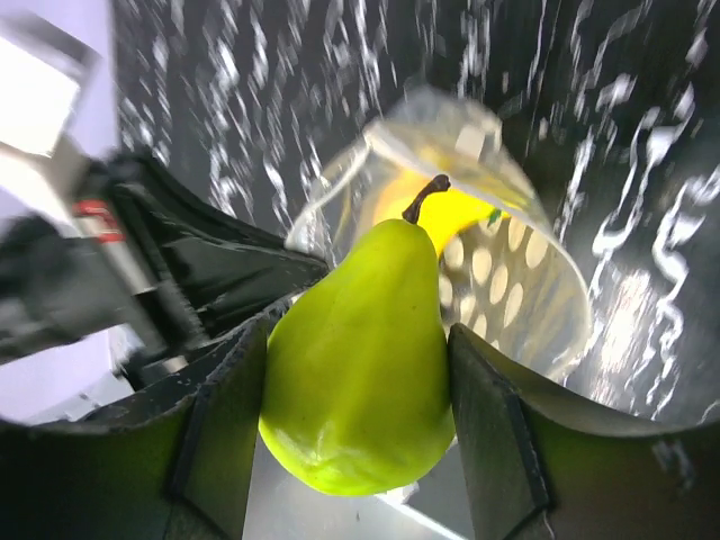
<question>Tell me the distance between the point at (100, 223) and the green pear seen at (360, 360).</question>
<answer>roughly 0.132 m</answer>
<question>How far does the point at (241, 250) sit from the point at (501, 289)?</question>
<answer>roughly 0.241 m</answer>
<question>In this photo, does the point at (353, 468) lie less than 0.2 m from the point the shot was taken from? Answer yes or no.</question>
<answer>yes</answer>
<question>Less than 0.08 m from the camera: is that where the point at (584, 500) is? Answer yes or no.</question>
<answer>yes</answer>
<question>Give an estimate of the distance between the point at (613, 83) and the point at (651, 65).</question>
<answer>roughly 0.024 m</answer>
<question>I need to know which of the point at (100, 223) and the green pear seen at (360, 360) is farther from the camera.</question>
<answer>the point at (100, 223)</answer>
